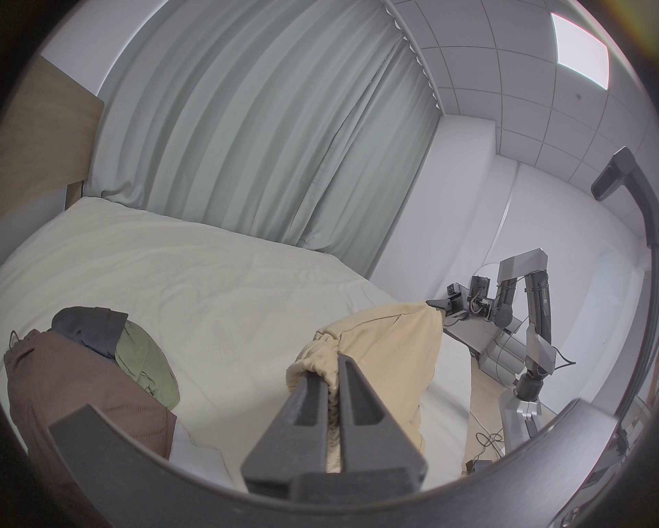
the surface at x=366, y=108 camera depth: 1182 mm.
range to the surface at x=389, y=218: 2089 mm.
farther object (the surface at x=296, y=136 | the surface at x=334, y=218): The surface at x=334, y=218.
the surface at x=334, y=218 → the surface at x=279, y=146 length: 762 mm.
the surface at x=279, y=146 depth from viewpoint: 1007 mm.
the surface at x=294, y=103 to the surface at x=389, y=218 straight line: 1603 mm.
